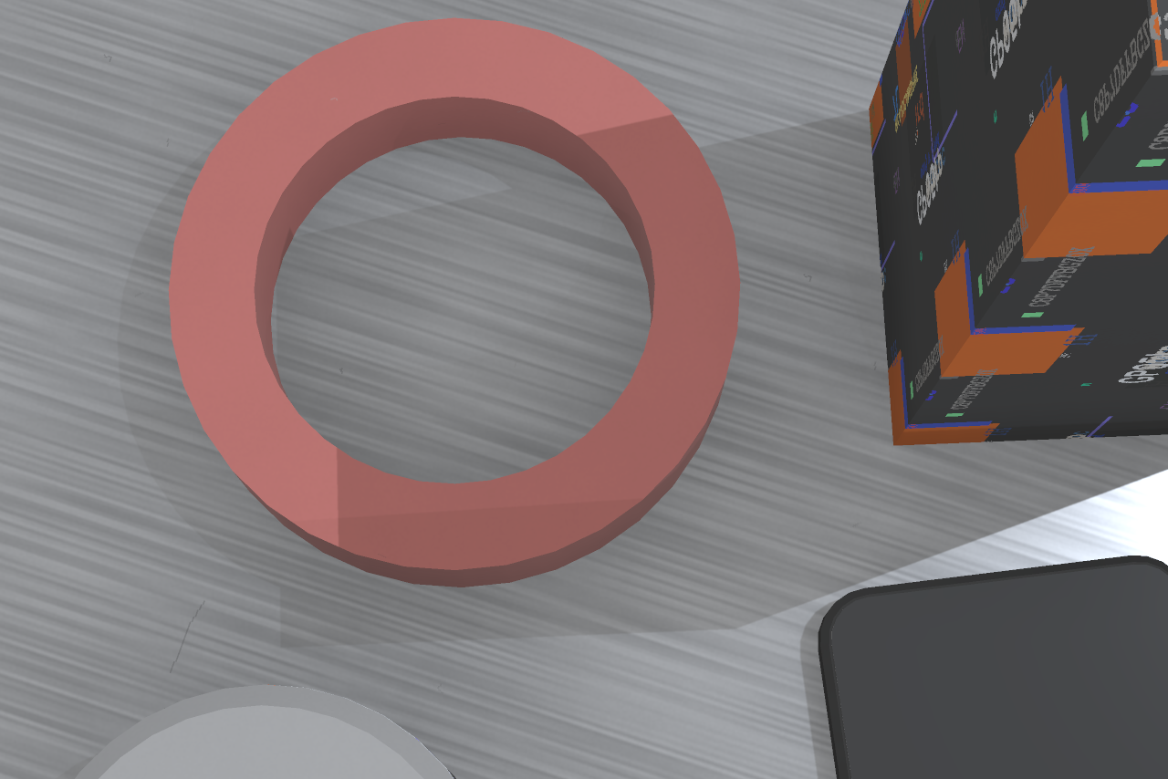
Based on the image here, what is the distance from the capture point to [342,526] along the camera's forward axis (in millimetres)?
421

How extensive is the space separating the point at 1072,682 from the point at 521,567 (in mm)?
107

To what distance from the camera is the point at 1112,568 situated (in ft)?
1.428

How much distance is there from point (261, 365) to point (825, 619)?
0.118 meters

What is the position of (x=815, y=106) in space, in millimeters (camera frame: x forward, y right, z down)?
(464, 47, -58)

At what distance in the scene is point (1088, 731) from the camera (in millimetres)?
428

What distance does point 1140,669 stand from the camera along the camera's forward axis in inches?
16.97

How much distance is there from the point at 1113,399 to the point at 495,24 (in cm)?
13.8

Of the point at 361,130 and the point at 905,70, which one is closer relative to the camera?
the point at 905,70

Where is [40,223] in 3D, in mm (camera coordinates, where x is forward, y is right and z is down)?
(458, -110, -33)

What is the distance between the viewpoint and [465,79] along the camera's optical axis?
0.440m

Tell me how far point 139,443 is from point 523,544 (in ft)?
0.274

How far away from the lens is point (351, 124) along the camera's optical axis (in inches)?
17.23

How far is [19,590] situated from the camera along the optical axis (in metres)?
0.442

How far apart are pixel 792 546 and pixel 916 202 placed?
7.7 centimetres

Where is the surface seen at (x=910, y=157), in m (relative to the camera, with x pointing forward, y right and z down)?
(0.413, 0.059, -0.042)

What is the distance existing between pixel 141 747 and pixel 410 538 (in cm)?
6.1

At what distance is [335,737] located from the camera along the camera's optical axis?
40.1cm

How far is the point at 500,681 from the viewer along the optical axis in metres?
0.438
